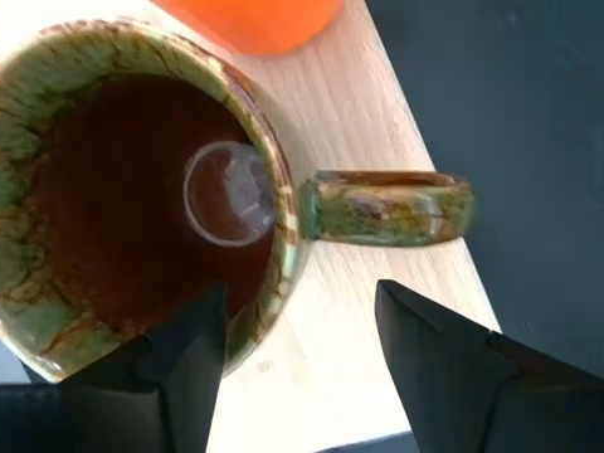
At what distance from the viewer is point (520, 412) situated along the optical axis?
0.189ft

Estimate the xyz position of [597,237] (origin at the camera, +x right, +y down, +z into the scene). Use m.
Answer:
(0.154, 0.006, 0.226)

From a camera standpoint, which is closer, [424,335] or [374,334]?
[424,335]

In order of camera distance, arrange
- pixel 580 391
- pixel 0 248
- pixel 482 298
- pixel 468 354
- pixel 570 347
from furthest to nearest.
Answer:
1. pixel 570 347
2. pixel 482 298
3. pixel 0 248
4. pixel 468 354
5. pixel 580 391

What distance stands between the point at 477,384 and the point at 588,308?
8.24 inches

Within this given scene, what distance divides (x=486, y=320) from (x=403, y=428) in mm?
73

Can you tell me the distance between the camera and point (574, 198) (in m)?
0.226

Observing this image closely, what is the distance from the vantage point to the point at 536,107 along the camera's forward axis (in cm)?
22.4

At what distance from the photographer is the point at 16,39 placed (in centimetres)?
21.9

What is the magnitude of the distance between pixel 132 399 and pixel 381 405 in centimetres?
19.7

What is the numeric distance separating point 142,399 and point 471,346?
0.053 meters

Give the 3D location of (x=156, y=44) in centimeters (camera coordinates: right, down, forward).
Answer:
(-3.3, -4.2, 9.1)

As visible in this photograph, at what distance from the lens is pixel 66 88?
11.4cm

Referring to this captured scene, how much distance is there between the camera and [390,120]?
198mm

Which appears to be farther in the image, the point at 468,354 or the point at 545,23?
the point at 545,23

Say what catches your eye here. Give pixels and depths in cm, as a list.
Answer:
- handle (389, 209): 9.8 cm

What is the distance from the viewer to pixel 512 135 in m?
0.227

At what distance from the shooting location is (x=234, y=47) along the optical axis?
19.9 centimetres
